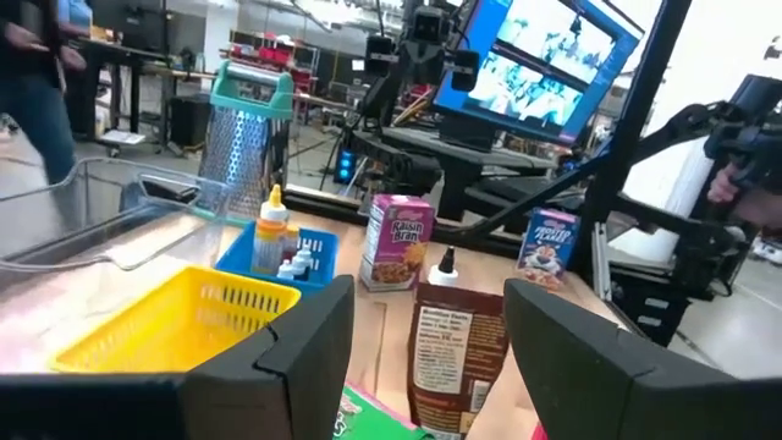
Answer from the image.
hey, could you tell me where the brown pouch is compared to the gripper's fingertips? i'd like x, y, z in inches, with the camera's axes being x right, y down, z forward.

(1.1, 3.0, 7.4)

